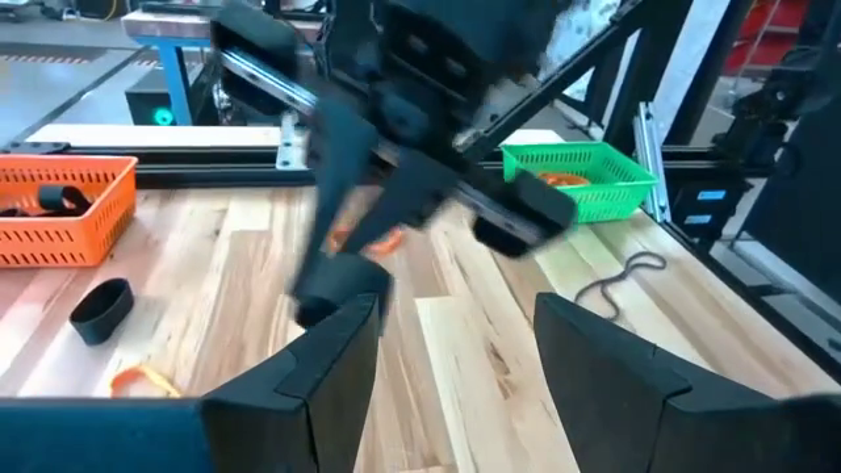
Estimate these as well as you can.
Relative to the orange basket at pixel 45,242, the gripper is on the right.
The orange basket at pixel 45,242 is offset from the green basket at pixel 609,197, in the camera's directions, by 51 centimeters to the left, 5 centimeters down and 14 centimeters back.
